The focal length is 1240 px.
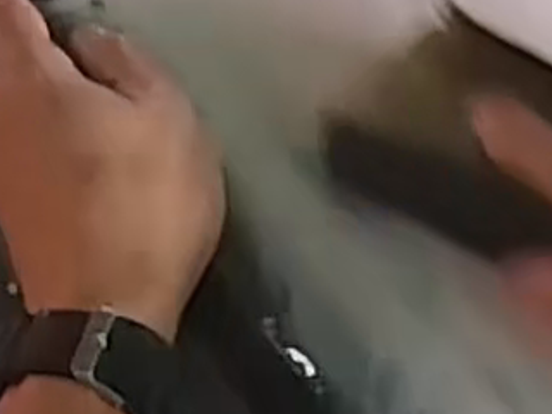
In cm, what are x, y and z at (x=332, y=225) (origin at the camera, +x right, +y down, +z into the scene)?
(1.7, 0.5, 38.6)

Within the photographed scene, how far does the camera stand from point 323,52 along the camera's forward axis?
0.429 metres

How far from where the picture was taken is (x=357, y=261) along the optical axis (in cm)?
37.9

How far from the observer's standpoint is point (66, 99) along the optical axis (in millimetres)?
366

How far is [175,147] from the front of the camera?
36.6 cm

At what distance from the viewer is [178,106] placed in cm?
37.8

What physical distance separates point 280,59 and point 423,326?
112mm

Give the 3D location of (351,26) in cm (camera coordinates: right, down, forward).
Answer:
(2.6, -6.4, 43.9)

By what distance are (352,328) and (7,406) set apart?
105mm

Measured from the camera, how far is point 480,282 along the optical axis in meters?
0.378

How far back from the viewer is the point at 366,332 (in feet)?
1.192

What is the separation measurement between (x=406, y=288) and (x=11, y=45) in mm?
146

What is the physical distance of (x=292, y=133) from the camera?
40.6 cm

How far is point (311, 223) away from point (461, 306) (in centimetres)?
5.1

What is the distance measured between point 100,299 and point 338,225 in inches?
3.44

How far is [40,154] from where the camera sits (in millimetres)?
363

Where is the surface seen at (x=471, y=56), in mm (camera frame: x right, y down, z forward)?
(61, -48, 395)
